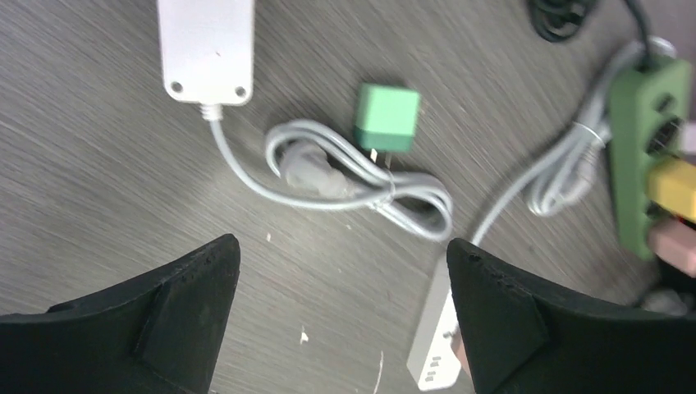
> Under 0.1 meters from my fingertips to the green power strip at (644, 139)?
Nope.
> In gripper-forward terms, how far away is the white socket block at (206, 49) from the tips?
About 0.113 meters.
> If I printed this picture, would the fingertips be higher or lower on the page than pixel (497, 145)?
In the picture, the fingertips appear lower than pixel (497, 145).
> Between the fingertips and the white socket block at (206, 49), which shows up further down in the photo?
In the photo, the fingertips appear further down.
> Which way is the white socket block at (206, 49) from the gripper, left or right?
It's left for the white socket block at (206, 49).
